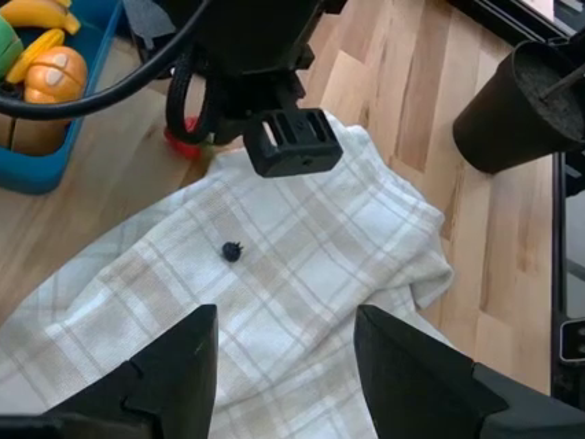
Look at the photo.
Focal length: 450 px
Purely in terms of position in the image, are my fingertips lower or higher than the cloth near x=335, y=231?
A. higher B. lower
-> B
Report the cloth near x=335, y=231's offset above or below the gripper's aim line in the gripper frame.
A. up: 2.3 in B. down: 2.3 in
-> B
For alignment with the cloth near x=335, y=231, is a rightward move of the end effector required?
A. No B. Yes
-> B
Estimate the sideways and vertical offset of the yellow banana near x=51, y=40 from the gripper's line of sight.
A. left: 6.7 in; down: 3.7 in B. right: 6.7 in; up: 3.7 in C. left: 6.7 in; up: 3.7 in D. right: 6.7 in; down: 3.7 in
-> C
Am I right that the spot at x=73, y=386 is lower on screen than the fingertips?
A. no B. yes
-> B
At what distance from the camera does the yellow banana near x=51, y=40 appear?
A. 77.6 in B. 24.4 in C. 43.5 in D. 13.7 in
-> D
